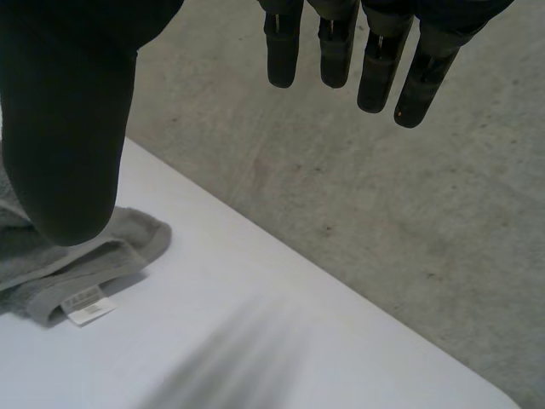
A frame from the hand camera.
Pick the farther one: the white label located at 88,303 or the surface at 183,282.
The surface at 183,282.

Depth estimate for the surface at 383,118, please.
Approximately 59.8 centimetres.

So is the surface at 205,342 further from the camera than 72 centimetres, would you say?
No.

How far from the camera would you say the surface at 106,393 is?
Approximately 26.5 centimetres.

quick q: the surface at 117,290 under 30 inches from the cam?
Yes.

